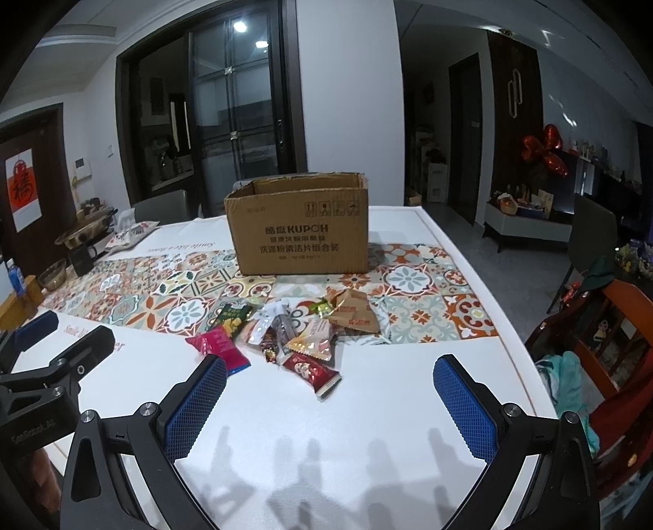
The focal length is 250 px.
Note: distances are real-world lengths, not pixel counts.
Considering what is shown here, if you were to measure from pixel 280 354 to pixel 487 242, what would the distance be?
2568 mm

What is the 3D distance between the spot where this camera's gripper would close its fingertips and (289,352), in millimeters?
160

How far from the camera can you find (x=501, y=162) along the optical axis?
6.087 ft

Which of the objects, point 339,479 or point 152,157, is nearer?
point 339,479

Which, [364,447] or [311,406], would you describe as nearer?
[364,447]

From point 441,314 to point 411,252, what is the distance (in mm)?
194

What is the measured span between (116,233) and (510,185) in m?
3.055

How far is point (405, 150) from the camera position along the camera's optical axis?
1.324 metres

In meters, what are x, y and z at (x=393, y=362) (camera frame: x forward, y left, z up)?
(0.272, -0.072, -0.094)

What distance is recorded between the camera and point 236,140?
143.5cm

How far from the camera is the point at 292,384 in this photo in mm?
256

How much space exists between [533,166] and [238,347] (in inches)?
113.47

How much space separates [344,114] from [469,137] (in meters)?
2.078

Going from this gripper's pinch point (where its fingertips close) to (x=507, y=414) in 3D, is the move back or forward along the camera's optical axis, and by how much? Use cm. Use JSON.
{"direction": "back", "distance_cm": 7.0}

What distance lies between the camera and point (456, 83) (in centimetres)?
219.0

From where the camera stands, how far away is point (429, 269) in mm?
433

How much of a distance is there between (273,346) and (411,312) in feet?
0.630

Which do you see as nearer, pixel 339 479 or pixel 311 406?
pixel 339 479

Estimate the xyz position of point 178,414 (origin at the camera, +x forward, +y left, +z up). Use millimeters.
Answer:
(63, 50, -44)

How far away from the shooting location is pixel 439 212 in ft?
9.781

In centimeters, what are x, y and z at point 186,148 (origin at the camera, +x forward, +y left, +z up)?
(293.9, 215.4, 199.2)

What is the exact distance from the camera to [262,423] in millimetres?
216

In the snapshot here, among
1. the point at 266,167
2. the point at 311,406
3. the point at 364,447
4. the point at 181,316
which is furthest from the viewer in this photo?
the point at 266,167

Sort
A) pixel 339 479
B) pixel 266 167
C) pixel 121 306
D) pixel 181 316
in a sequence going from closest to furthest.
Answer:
1. pixel 339 479
2. pixel 181 316
3. pixel 121 306
4. pixel 266 167

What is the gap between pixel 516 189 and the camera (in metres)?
1.909

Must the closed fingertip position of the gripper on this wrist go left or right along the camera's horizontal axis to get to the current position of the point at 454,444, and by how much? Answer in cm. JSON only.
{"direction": "right", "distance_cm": 11.6}

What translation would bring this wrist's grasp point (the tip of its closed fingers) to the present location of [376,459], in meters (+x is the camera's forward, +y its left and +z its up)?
(0.052, -0.040, -0.123)
